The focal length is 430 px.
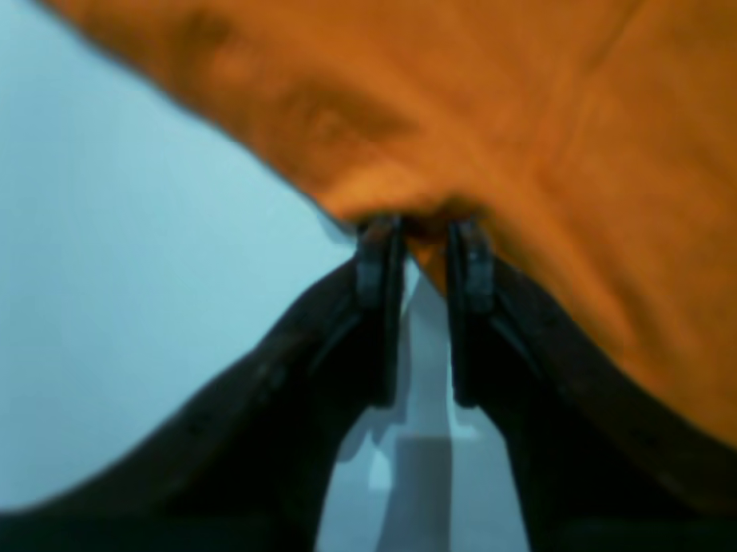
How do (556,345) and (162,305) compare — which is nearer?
(556,345)

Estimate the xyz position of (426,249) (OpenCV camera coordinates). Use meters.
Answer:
(0.016, -0.007, 0.119)

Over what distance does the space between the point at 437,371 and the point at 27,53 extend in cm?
13.1

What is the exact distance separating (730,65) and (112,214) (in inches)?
7.01

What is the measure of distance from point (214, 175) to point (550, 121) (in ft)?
0.308

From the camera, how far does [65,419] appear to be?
4.91 inches

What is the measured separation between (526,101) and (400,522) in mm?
133

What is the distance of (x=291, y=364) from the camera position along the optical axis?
73mm

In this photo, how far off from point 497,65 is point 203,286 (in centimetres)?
10.2

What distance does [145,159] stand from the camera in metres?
0.119

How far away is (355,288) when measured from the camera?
0.091 metres

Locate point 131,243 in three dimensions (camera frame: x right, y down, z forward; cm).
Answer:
(-6.0, -0.8, 12.1)

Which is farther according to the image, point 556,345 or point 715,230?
point 715,230

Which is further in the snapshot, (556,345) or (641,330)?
(641,330)

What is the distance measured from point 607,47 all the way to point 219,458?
139 mm

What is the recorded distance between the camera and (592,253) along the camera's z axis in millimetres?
118

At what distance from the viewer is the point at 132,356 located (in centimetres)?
12.4

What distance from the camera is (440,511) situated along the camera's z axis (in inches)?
5.28

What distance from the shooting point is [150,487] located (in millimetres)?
54

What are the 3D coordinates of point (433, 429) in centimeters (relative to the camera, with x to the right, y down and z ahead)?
(2.0, 4.7, 13.0)

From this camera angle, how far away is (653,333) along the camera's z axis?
0.117 m
